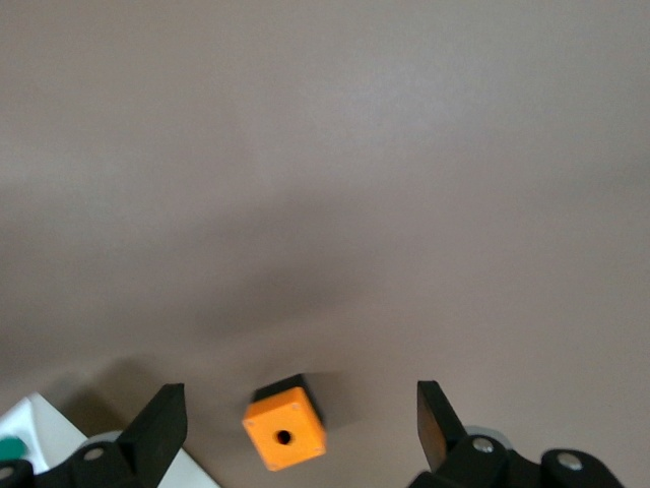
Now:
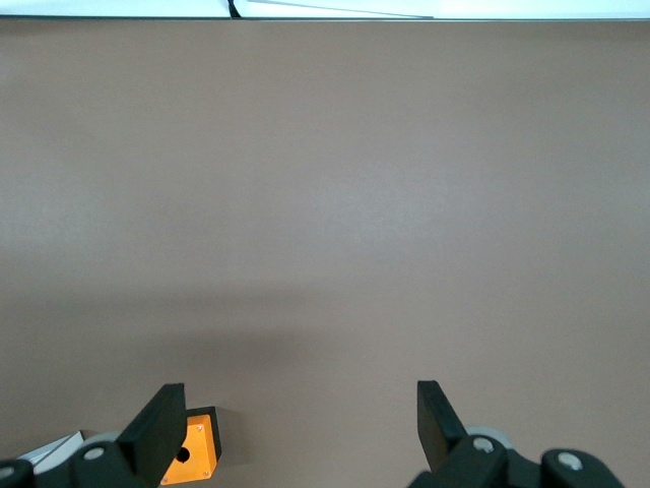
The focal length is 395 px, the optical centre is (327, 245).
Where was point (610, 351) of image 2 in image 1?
out of view
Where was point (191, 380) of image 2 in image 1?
[267, 352]
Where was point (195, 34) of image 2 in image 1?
out of view
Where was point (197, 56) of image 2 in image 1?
out of view
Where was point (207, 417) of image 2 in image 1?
[298, 390]
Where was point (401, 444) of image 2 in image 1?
[532, 362]
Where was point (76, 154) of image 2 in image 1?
[31, 121]
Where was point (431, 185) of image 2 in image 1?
[514, 17]
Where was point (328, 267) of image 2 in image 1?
[395, 176]
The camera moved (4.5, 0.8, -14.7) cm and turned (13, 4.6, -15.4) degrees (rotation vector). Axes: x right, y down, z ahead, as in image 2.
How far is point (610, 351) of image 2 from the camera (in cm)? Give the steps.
In image 1: out of view, so can't triangulate
Depth by eye: about 61.6 cm
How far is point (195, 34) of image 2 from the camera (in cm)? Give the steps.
In image 1: out of view, so can't triangulate
Depth by eye: about 60.6 cm
